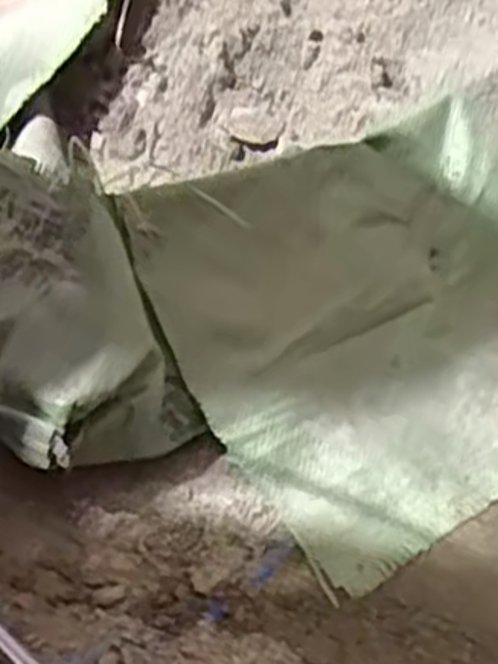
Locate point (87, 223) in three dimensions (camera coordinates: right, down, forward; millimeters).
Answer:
(-89, -60, 583)

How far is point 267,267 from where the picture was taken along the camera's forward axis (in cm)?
61.6

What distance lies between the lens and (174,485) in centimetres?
58.2

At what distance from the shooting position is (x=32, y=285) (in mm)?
589

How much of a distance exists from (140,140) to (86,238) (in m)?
0.225

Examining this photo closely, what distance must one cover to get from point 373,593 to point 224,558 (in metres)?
0.080

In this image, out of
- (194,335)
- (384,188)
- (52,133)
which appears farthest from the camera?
(52,133)

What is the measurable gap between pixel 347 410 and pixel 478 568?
4.77 inches

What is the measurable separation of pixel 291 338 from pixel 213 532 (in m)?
0.126

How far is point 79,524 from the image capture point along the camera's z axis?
573mm

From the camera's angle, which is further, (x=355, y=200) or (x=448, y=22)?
(x=448, y=22)

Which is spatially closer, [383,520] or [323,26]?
[383,520]

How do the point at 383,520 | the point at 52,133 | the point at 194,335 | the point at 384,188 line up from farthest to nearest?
the point at 52,133 → the point at 384,188 → the point at 194,335 → the point at 383,520

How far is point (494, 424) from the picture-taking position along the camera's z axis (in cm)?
59.7

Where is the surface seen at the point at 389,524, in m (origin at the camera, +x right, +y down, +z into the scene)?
(0.076, 0.104, 0.551)

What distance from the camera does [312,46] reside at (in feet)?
2.615

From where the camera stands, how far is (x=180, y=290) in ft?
2.005

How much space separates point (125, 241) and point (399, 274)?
0.565 feet

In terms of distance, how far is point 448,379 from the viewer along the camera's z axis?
0.608m

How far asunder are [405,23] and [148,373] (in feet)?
1.360

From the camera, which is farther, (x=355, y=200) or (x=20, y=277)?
(x=355, y=200)

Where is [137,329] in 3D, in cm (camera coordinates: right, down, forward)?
(-6.0, -0.1, 56.5)

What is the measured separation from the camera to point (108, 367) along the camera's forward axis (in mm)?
544
